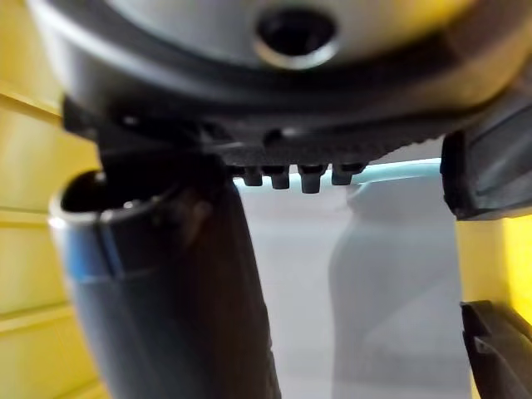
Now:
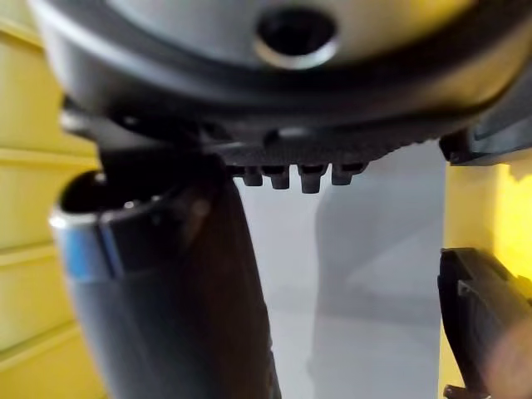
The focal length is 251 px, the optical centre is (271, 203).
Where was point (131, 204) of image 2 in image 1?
on the gripper
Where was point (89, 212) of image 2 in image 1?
on the gripper
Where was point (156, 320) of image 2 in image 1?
on the gripper
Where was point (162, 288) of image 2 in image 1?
on the gripper
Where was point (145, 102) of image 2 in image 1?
on the gripper
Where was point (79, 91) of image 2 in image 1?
on the gripper
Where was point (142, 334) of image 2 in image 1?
on the gripper
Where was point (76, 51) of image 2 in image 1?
on the gripper
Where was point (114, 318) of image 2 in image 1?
on the gripper
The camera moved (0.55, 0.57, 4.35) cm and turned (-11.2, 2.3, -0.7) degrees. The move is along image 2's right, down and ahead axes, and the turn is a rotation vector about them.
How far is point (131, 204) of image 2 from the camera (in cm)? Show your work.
Match in image 1: it moves with the camera, so can't triangulate
Estimated depth ≈ 4.6 cm
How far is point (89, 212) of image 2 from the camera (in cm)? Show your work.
Match in image 1: it moves with the camera, so can't triangulate
Estimated depth ≈ 4.6 cm
